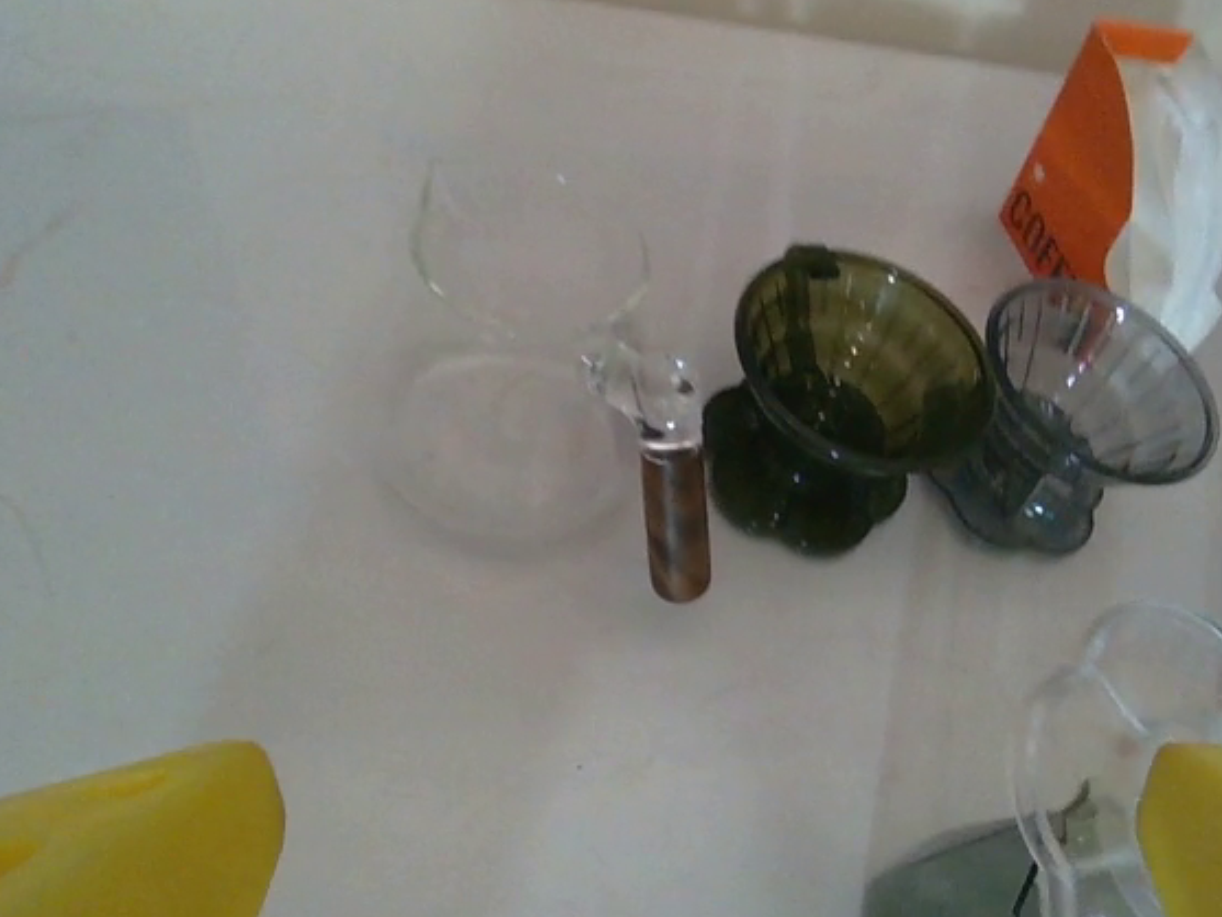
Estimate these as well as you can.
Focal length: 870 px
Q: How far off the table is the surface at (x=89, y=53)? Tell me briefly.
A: The surface at (x=89, y=53) is 0.0 cm above the table.
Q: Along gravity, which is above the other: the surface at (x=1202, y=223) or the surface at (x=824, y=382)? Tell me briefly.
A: The one that's higher is the surface at (x=1202, y=223).
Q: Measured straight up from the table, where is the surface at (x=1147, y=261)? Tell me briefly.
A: Measured up from the table, the surface at (x=1147, y=261) is at 6.7 cm.
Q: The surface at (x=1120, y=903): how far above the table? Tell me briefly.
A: Measured up from the table, the surface at (x=1120, y=903) is at 10.9 cm.
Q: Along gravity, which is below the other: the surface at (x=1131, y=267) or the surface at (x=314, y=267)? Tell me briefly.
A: The one that's lower is the surface at (x=314, y=267).
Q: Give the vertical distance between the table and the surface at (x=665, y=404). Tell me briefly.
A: Relative to the table, the height of the surface at (x=665, y=404) is 10.1 cm.
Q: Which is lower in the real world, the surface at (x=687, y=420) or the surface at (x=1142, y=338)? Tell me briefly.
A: The one that's lower is the surface at (x=1142, y=338).
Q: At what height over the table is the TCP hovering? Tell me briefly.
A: To bring its tips level with the table, the hand must descend 21.5 cm.
